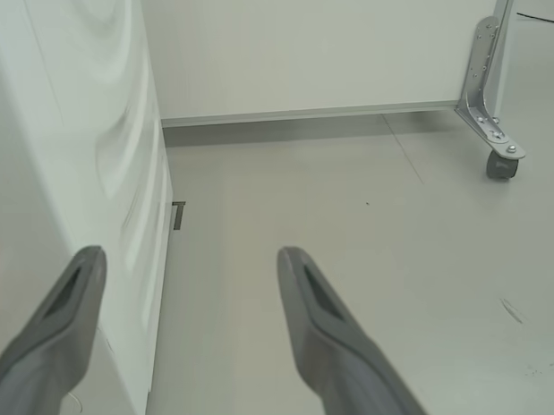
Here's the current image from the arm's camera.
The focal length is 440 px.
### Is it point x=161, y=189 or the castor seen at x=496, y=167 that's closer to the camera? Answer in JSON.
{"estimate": "point x=161, y=189"}

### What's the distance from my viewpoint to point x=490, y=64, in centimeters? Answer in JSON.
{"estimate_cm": 87.0}

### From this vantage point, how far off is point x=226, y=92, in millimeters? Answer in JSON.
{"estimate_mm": 840}

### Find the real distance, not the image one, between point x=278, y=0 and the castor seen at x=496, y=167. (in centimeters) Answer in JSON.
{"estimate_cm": 44.7}

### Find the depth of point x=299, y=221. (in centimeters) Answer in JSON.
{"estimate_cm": 74.0}

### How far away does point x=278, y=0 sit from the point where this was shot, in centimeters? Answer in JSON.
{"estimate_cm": 75.4}

